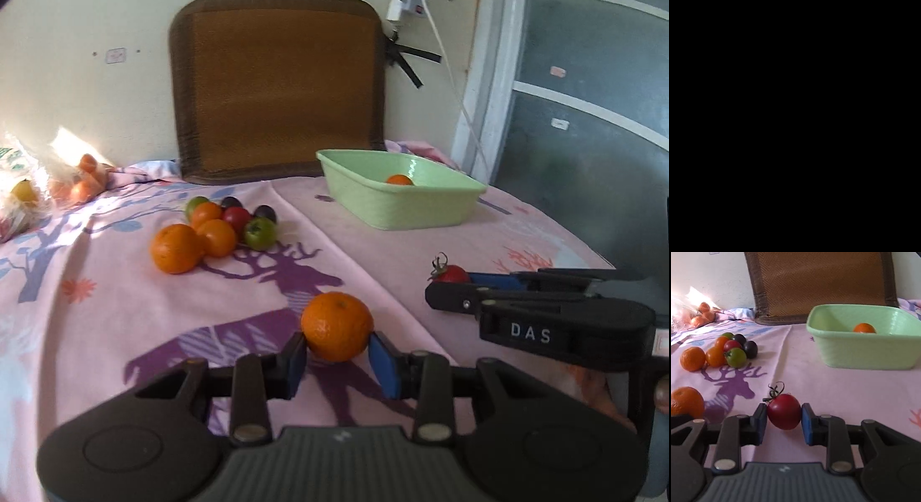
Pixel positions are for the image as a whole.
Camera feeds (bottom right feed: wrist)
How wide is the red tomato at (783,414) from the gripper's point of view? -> 2.4 cm
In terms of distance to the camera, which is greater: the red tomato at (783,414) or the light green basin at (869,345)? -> The light green basin
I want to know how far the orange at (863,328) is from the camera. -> 26.5 cm
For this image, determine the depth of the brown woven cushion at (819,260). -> 45.1 cm
